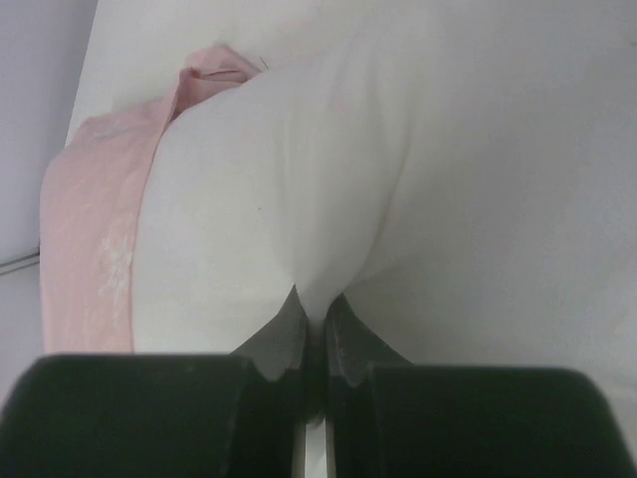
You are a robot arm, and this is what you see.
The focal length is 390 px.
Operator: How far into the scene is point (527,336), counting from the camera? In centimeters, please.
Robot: 32.4 cm
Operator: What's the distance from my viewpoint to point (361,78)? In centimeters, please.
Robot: 32.6 cm
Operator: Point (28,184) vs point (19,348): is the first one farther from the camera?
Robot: No
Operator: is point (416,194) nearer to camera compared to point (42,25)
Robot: Yes
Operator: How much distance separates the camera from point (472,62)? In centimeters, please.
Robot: 31.7 cm
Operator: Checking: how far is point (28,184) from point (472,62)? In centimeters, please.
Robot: 77.5 cm
